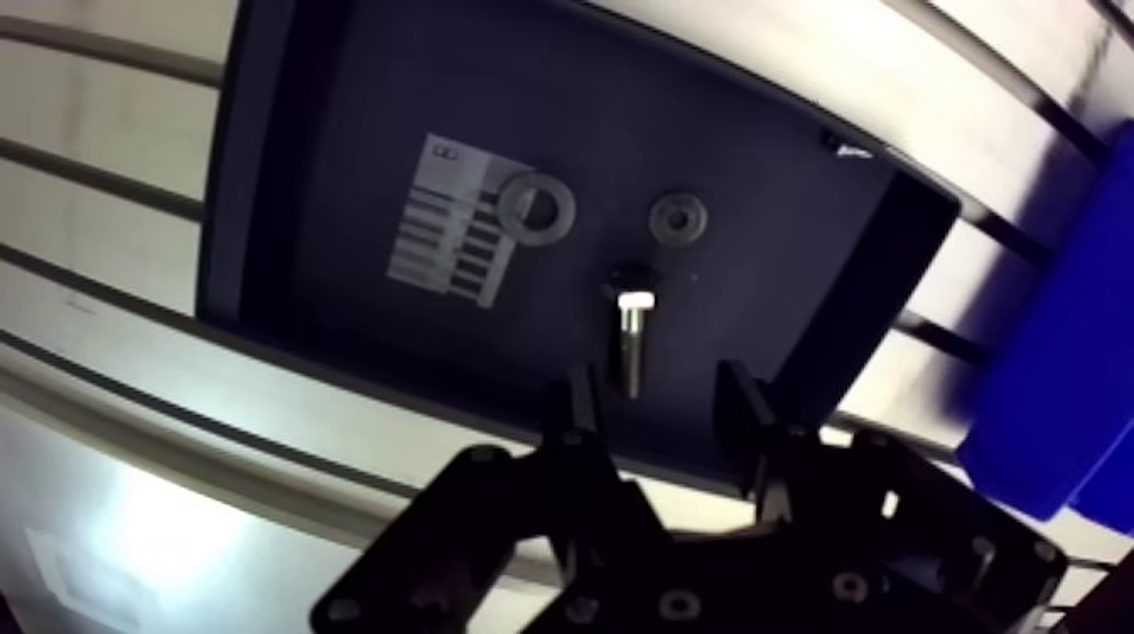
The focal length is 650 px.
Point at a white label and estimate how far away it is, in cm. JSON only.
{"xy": [451, 238], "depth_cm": 19.9}
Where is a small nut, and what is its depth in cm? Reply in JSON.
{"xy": [682, 220], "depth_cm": 19.5}
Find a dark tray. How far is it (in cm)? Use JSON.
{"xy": [321, 184], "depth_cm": 19.0}
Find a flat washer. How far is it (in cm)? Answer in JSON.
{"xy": [537, 204], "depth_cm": 19.2}
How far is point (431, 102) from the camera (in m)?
0.177
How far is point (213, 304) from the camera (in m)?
0.186
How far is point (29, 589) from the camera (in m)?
0.330
